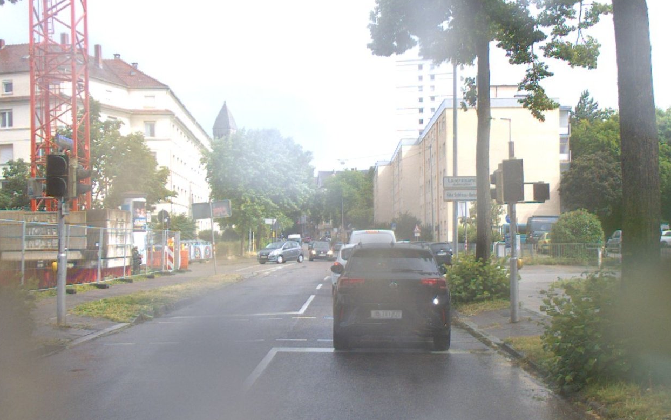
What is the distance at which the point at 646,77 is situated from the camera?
920 cm

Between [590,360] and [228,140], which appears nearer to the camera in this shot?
[590,360]

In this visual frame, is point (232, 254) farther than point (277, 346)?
Yes

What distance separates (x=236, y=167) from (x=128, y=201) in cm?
2635

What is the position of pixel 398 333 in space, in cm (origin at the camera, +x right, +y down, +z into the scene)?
(89, 166, 1230)

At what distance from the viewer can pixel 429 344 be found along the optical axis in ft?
40.3

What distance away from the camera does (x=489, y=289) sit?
65.9ft

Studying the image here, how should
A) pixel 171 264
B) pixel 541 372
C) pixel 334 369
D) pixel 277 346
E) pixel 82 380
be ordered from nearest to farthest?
pixel 541 372 < pixel 82 380 < pixel 334 369 < pixel 277 346 < pixel 171 264

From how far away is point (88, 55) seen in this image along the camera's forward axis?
41.7 metres

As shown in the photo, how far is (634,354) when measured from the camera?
8.68 metres

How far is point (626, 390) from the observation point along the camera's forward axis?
27.3 feet

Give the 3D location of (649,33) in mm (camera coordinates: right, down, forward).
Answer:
(3351, -1787, 9232)

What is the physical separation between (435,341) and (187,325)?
22.4ft

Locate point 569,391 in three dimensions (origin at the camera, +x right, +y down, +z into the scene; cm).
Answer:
(246, 181, 899)

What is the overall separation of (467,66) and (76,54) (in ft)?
81.9

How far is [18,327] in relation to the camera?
43.5 ft

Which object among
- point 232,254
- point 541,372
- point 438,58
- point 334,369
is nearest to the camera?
point 541,372

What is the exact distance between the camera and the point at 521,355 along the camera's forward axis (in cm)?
1201

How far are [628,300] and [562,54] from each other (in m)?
13.5

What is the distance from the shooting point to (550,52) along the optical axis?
71.0 ft

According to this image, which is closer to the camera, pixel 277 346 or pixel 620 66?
pixel 620 66

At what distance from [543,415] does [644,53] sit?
3.89 metres

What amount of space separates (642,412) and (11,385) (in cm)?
936
